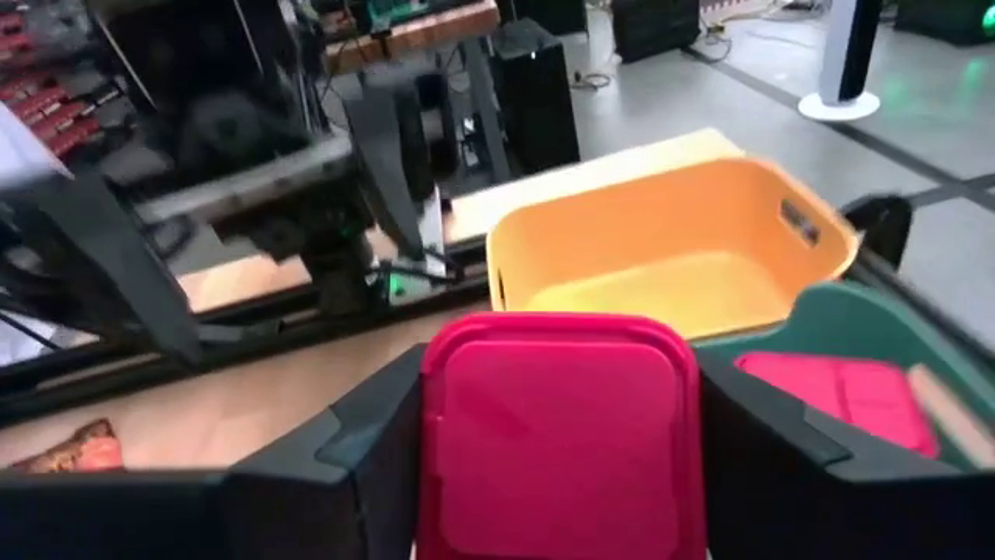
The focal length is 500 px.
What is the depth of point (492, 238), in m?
0.368
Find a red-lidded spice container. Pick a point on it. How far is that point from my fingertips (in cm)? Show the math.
Where the fingertips would meet: at (542, 366), depth ~ 10.9 cm
Red-lidded spice container: at (555, 428), depth ~ 8.1 cm
Ahead = object depth - fingertip depth = 8.1 - 10.9 = -2.8 cm
Right of the fingertips ~ -0.1 cm
Down from the fingertips ~ 0.5 cm
Distance = sqrt(ahead**2 + right**2 + down**2) = sqrt((-2.8)**2 + (-0.1)**2 + 0.5**2) = 2.8 cm
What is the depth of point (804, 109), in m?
2.178
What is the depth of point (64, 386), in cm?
46.7
